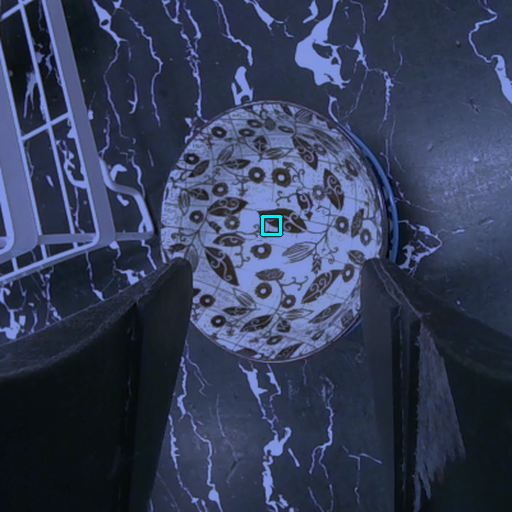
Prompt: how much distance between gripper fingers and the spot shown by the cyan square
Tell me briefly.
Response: 12.5 centimetres in a straight line.

